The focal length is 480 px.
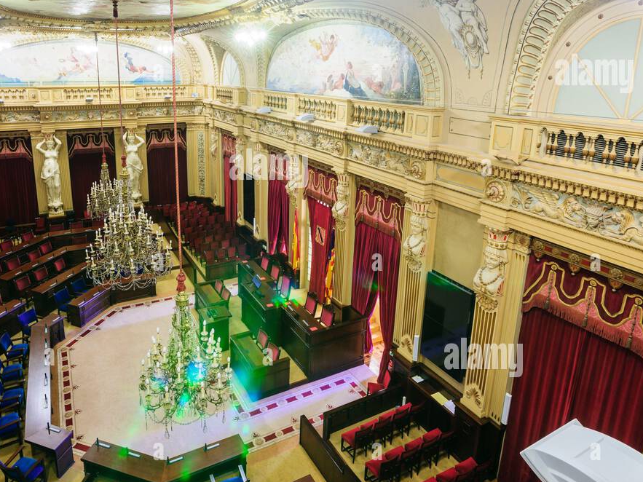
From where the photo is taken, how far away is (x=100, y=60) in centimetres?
1519

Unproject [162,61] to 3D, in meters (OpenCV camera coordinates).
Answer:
(-5.69, -6.40, 16.14)

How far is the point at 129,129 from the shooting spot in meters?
15.7

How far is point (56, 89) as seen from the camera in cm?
1425

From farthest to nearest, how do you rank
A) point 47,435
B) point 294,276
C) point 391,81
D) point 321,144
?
point 294,276 > point 321,144 > point 391,81 > point 47,435

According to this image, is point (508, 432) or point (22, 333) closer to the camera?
point (508, 432)

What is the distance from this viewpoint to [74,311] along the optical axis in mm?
10705

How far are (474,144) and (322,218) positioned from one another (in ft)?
15.1

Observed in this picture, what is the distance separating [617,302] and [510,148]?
6.75 feet

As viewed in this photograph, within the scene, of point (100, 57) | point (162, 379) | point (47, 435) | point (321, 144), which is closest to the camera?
point (162, 379)

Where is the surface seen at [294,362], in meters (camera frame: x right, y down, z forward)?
(-0.60, 2.51, 10.24)

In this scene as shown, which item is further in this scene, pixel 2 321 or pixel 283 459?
pixel 2 321

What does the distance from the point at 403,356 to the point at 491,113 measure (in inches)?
175

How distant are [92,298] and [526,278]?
9.29 m

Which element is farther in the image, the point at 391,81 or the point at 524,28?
the point at 391,81

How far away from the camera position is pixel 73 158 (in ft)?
50.3

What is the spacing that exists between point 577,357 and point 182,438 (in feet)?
19.1

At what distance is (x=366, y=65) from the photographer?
9.06 meters

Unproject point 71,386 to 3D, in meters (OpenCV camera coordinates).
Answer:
(-4.75, 2.76, 8.87)

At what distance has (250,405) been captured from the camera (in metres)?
8.87

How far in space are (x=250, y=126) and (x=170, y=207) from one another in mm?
5294

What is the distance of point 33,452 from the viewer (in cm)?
700

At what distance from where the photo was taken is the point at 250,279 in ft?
39.4
